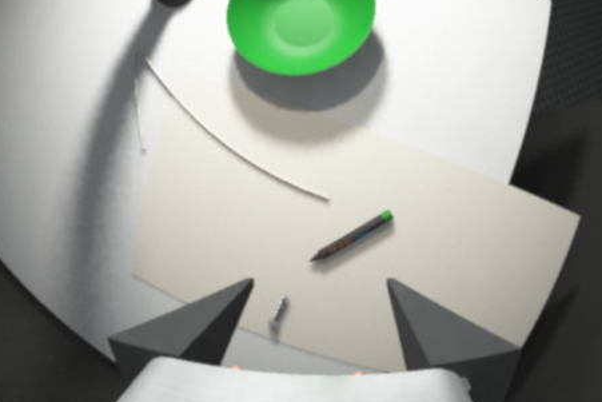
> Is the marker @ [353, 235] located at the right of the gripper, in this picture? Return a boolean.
True
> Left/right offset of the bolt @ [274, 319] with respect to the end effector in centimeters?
left: 8
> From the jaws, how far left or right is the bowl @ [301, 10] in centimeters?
left: 4
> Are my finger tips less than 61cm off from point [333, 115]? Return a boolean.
True
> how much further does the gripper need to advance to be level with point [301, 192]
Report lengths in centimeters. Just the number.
22
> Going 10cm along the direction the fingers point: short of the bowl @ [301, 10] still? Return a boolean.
True
